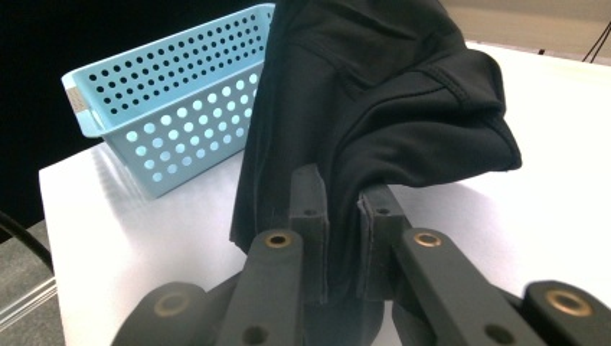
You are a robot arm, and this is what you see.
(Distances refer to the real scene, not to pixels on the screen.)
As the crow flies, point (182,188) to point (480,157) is twenty-seven centimetres.
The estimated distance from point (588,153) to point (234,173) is thirty-one centimetres.
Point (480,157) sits eleven centimetres from the camera.
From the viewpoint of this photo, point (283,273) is six centimetres away.
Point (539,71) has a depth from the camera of forty centimetres.
